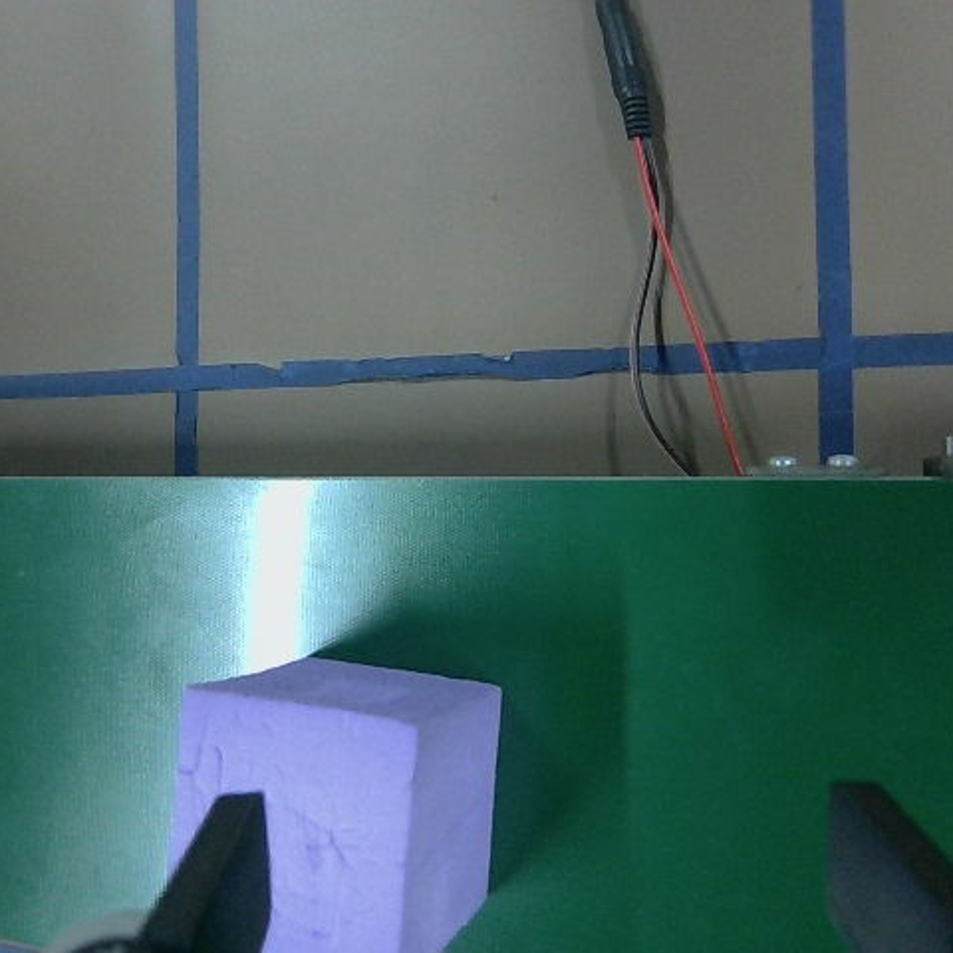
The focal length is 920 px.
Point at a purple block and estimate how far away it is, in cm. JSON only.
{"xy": [370, 759], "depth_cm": 20.1}
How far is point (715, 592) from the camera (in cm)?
23.3
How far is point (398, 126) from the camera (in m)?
0.334
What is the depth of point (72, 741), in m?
0.287
